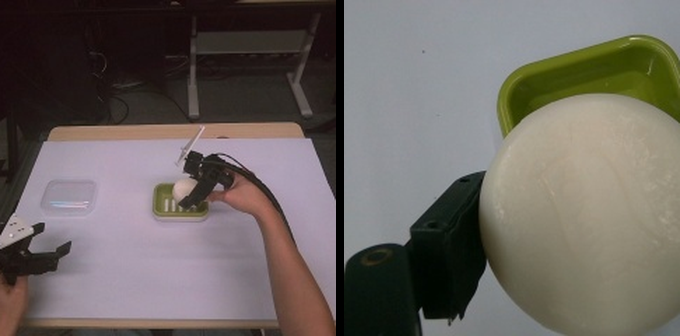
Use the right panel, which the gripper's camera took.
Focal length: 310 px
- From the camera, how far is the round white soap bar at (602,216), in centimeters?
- 6.9 centimeters.
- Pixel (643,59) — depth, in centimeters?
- 15.1 centimeters.
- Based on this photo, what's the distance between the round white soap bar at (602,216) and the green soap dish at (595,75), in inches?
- 4.4 inches.
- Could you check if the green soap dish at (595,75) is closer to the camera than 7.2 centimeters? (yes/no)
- No.
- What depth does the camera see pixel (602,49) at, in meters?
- 0.151 meters.
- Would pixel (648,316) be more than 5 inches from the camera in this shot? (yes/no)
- No.
